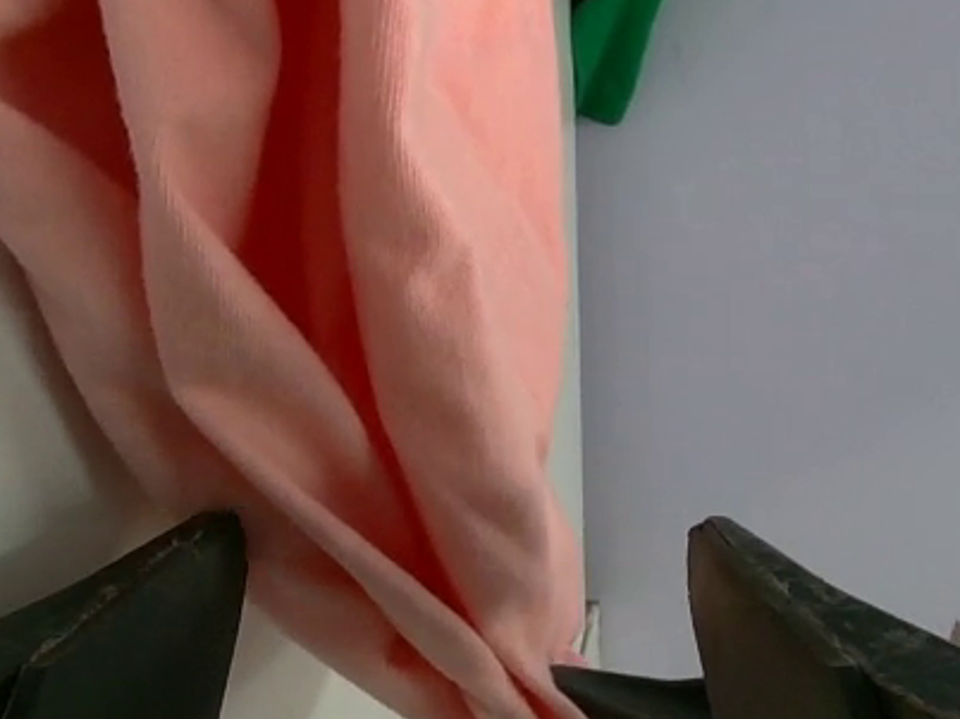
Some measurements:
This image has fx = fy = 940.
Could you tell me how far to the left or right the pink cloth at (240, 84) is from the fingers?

Left 2.6 centimetres.

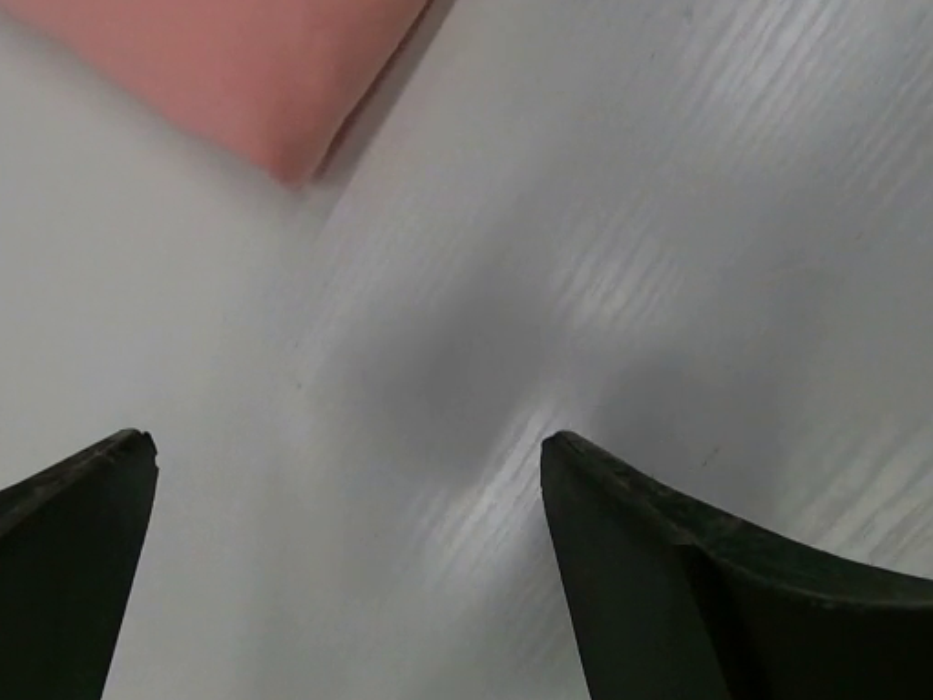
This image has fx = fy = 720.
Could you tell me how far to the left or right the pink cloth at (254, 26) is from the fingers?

Left 2.0 centimetres.

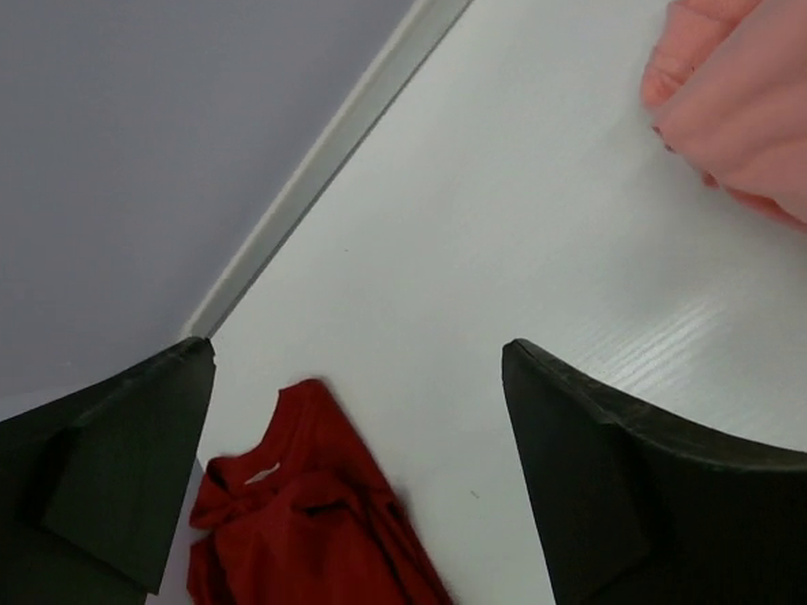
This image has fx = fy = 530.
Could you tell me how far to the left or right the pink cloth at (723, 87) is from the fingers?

Right 13.8 centimetres.

